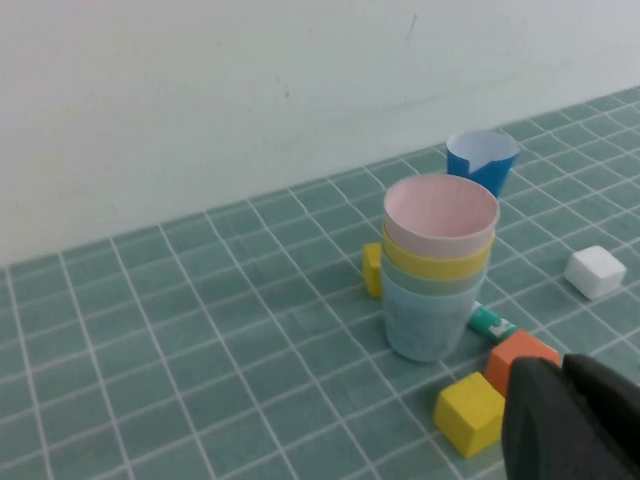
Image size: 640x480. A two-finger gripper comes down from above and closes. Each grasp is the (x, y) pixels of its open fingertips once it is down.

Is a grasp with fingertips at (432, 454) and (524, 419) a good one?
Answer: Yes

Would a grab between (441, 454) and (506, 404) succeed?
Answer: Yes

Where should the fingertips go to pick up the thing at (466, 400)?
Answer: [[438, 442], [500, 406]]

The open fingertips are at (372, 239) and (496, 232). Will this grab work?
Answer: Yes

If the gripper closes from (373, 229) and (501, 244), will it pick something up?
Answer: Yes

